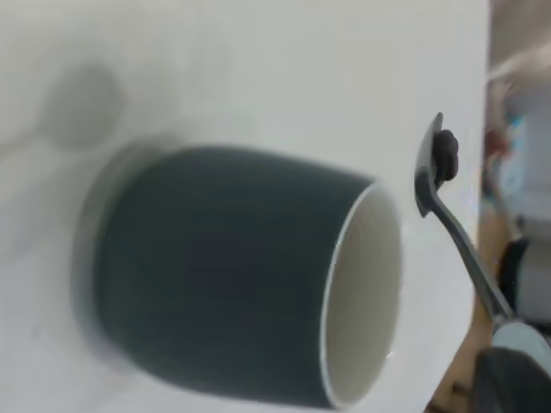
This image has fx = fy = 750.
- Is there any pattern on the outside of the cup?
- No, the outside looks plain and dark, with no visible pattern.
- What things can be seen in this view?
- A cup, a spoon holding something dark, and a white surface.
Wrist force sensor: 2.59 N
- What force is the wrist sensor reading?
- The wrist force sensor reads 2.59 N.
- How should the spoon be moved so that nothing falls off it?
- Keep it level and move it slowly until it is over the place where it should be emptied.
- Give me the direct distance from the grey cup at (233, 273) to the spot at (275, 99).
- roughly 15.8 cm
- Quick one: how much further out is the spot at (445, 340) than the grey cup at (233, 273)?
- Estimated 50.7 cm.
